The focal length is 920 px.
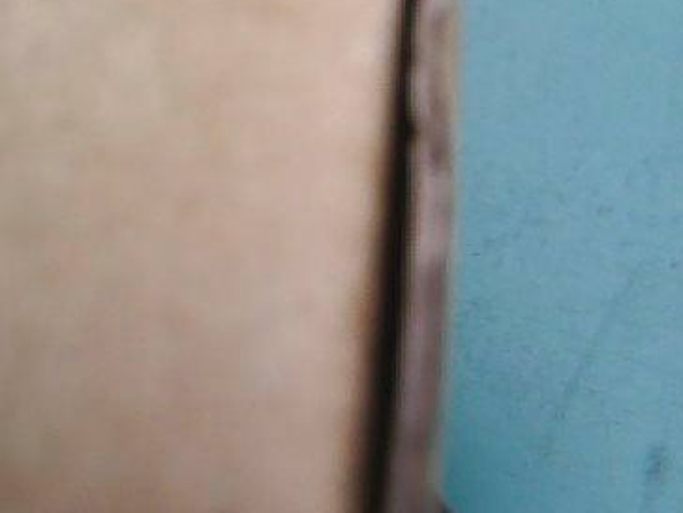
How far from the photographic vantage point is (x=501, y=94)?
28.9 centimetres

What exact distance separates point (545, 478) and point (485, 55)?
5.12 inches

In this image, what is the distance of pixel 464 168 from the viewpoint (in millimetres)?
287

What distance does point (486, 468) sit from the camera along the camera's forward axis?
27.7cm

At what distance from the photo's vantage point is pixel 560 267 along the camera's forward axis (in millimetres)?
282

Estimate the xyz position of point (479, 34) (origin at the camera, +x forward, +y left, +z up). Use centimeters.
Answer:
(29.1, -4.3, 6.9)

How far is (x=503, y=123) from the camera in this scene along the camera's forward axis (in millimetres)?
288

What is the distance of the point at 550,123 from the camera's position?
287 mm

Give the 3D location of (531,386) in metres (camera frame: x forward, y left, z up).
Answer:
(0.279, -0.057, -0.039)

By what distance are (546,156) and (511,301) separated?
0.046m

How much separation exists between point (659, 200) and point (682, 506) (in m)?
0.090

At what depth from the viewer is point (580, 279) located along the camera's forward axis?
282 mm

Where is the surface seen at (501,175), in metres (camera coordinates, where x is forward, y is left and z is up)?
(0.286, -0.049, 0.025)

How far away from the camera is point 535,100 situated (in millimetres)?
288

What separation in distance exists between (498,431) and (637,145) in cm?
9.6

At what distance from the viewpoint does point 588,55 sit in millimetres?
289
